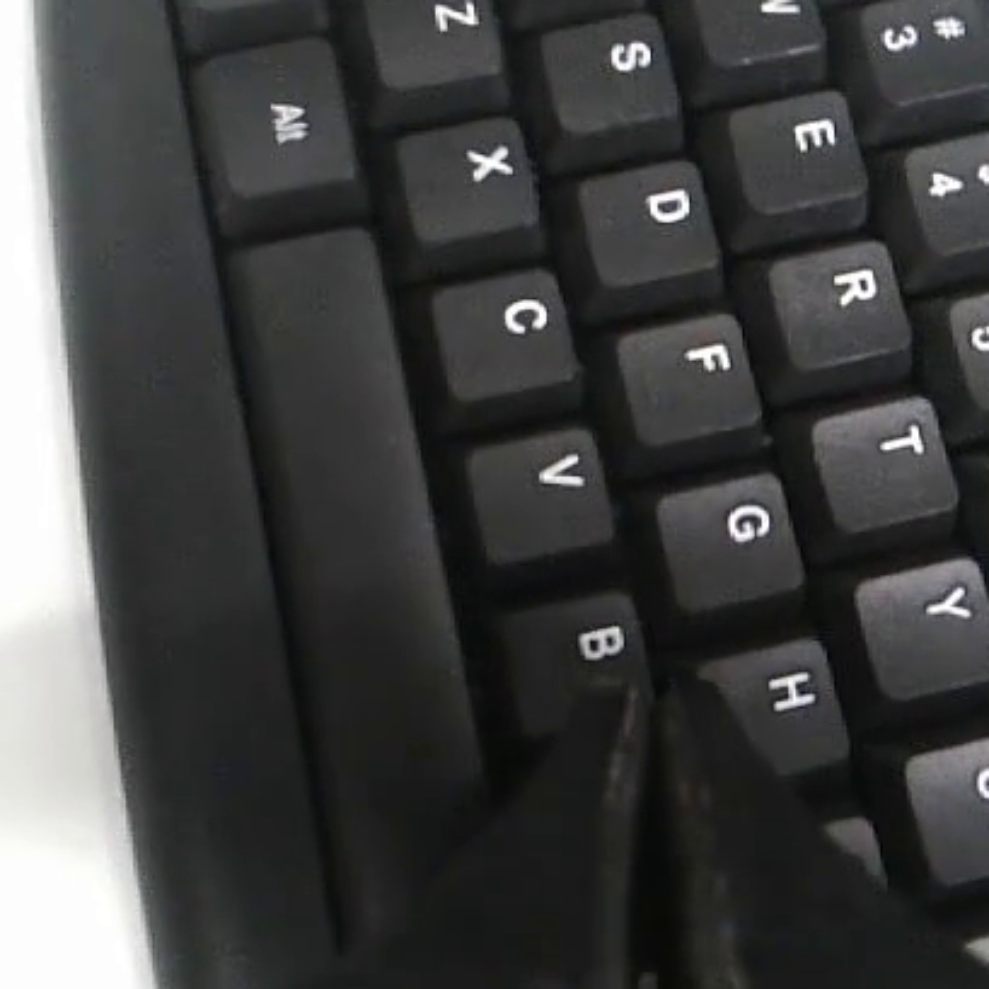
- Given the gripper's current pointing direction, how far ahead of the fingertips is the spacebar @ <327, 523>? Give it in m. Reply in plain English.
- Depth-wise, along the approach, the spacebar @ <327, 523> lies in front of the fingers by 0.019 metres.
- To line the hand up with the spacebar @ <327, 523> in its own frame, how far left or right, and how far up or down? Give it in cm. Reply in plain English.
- The alignment correction needed for the spacebar @ <327, 523> in gripper coordinates is 3.5 centimetres left and 2.6 centimetres up.
